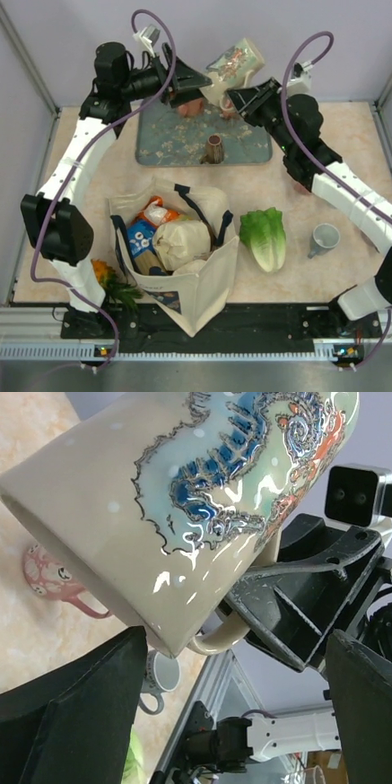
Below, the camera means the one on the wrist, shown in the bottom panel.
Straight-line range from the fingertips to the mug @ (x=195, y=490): 6 cm.
